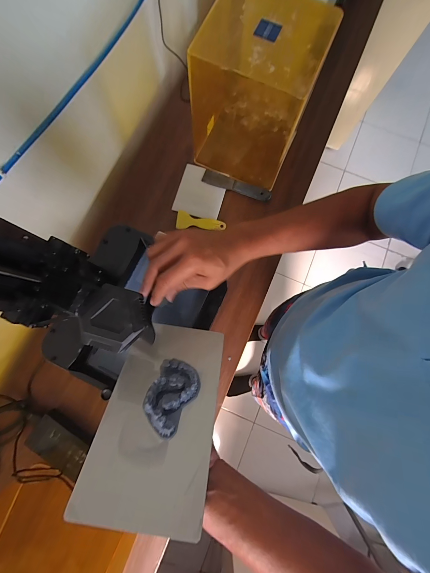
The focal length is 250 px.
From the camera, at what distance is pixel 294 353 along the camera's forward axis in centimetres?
37.3

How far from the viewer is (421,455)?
0.191 m

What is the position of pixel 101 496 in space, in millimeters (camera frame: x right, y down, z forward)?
(-117, 215, 276)

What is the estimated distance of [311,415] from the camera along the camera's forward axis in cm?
33.3

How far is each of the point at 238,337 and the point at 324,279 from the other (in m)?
1.003

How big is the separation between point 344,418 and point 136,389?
0.272 meters

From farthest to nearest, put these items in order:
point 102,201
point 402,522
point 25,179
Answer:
point 102,201, point 25,179, point 402,522

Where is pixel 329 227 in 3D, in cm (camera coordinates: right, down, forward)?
(17.4, -9.1, 37.6)

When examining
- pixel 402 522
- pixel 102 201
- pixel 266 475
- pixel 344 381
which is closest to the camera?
pixel 402 522

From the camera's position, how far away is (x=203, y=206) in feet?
2.110

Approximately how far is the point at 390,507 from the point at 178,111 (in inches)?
34.01

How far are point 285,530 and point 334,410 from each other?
148mm

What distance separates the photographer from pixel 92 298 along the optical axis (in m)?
0.290

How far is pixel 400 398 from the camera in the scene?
213 mm

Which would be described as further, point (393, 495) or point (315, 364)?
point (315, 364)

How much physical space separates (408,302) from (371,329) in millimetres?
46

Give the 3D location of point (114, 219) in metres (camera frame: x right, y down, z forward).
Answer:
(-0.273, -0.186, 0.684)

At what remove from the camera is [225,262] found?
342 mm

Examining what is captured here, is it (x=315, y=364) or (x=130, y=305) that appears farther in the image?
(x=315, y=364)

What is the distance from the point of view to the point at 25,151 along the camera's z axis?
16.48 inches

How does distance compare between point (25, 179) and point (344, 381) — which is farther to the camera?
point (25, 179)

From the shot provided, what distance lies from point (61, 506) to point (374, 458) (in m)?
0.539

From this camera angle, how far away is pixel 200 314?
0.486 meters
